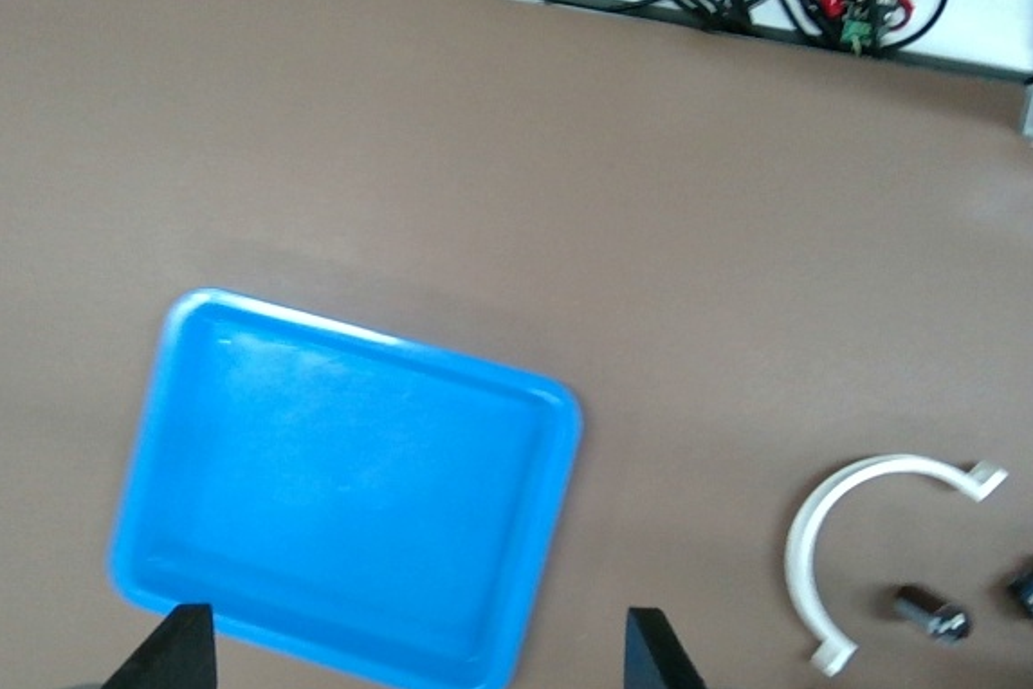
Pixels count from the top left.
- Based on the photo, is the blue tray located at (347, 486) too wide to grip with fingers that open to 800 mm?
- No
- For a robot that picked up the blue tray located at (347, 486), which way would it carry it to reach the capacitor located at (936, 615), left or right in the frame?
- Right
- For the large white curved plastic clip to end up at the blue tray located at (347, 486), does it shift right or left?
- Left
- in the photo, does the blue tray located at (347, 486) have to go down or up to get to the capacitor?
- Down
